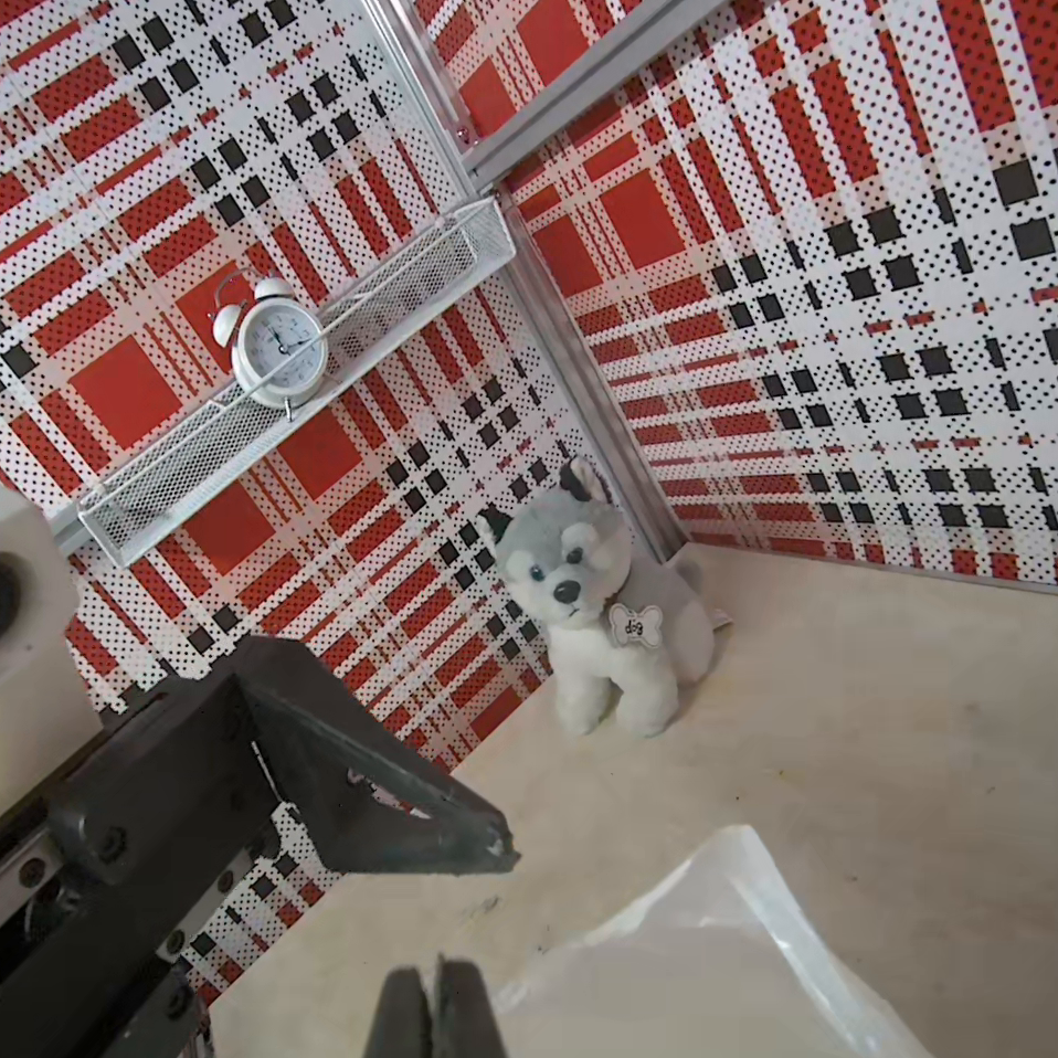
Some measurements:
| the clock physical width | 0.082 metres |
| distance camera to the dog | 0.639 metres |
